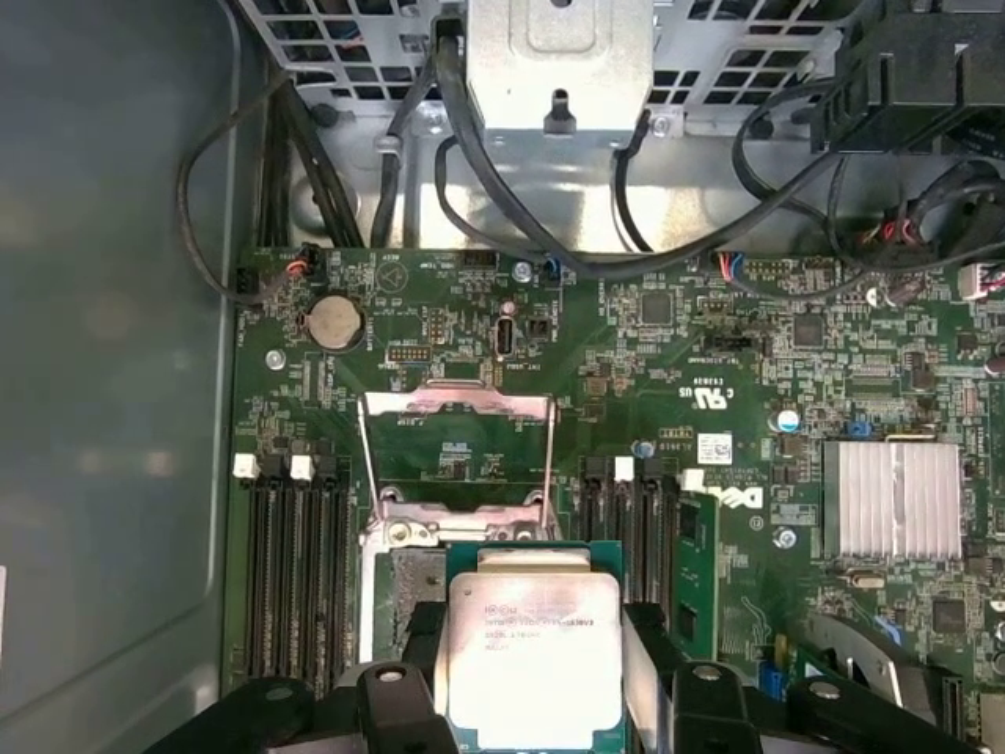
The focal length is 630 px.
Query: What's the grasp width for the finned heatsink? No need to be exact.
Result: 0.05 m.
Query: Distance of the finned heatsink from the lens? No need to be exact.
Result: 0.22 m.
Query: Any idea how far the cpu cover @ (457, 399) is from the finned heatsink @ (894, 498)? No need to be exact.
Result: 0.16 m.
